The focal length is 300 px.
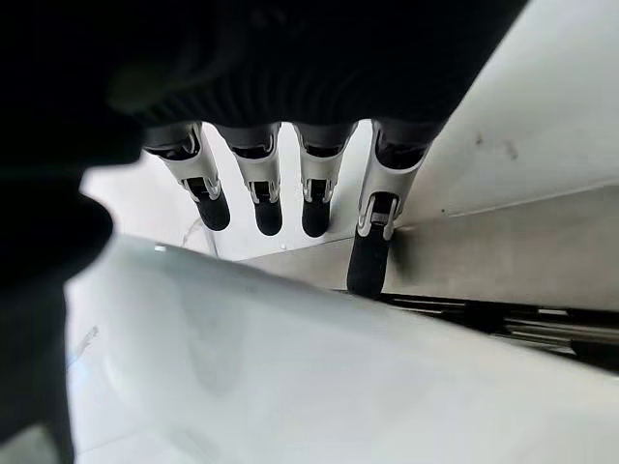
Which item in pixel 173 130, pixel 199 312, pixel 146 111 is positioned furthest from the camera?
pixel 199 312

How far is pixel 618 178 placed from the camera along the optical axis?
0.277ft

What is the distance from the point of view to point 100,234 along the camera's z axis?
3.19 inches

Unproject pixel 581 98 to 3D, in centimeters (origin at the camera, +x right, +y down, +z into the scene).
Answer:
(8.3, -4.3, 8.7)

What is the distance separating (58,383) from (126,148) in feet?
0.536

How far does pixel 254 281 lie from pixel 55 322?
9.3 cm

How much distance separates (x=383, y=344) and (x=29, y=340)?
0.119 meters

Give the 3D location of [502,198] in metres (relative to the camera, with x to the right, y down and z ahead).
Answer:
(0.079, -0.018, 0.116)

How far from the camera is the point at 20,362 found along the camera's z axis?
93 mm

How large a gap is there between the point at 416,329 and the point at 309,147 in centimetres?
7.9

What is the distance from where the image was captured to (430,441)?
0.121m

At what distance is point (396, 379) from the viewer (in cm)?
12.4

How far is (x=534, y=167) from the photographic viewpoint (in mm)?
104

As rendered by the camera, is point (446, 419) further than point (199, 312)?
No

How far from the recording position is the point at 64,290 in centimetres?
8.8

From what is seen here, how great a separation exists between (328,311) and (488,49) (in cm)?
10.4

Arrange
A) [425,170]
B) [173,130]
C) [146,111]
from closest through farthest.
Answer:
[146,111] → [173,130] → [425,170]

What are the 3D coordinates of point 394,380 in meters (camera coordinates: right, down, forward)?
(0.040, 0.054, 0.124)

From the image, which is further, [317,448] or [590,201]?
[317,448]

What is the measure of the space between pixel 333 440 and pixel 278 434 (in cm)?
4.0

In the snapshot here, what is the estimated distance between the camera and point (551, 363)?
89 mm

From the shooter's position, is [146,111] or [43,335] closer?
[146,111]

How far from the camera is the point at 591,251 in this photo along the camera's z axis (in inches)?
3.70
